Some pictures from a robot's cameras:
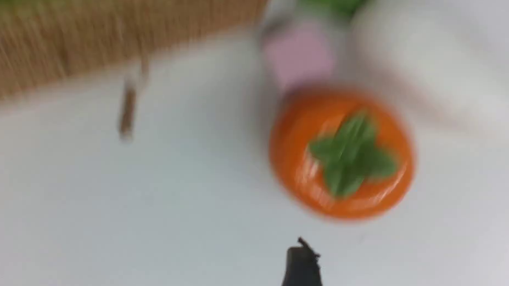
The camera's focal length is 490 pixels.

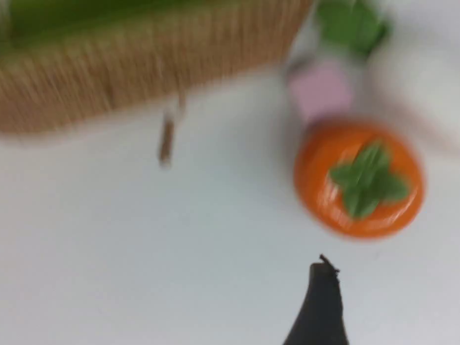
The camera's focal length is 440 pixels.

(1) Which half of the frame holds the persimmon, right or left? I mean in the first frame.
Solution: Right.
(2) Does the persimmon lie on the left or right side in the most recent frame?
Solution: Right.
